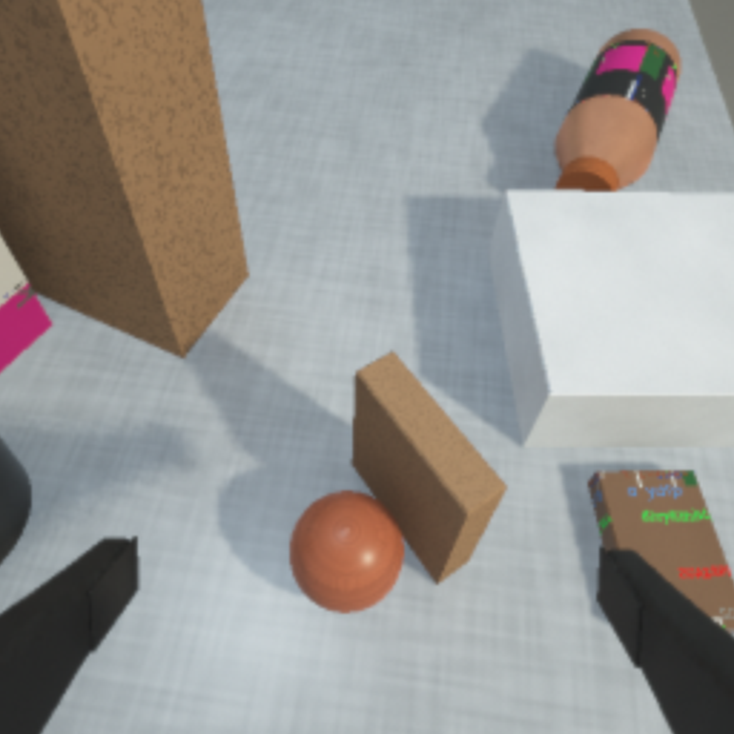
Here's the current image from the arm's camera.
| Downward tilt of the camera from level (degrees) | 57 |
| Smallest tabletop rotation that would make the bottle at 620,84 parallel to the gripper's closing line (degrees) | 66 |
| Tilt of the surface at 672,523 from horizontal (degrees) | 0 |
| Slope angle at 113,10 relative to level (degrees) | 90 |
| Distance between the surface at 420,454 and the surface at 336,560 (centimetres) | 4.7 |
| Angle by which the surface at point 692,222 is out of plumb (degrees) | 90 |
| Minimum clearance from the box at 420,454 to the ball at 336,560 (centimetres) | 0.4 |
